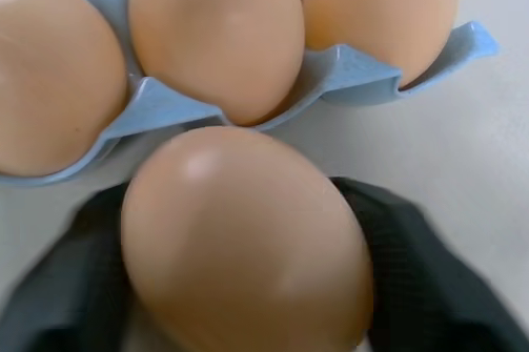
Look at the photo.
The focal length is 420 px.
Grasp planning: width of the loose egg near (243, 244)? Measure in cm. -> ~4.8 cm.
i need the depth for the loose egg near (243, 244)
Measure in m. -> ~0.064 m.
